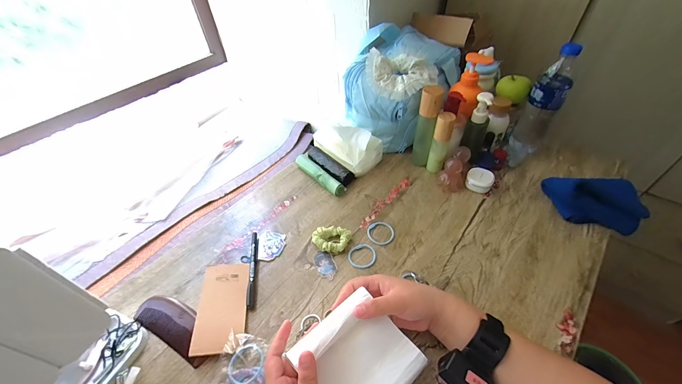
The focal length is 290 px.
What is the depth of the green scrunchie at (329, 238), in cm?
52.4
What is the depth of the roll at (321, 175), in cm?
63.7
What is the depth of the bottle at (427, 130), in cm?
60.2
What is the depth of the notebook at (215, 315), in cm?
44.3
